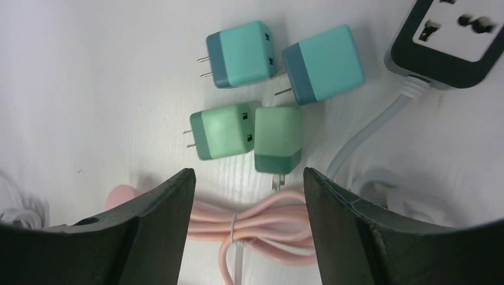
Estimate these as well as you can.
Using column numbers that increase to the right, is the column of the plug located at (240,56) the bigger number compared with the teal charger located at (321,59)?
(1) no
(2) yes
1
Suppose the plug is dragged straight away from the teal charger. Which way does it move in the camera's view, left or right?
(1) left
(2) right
1
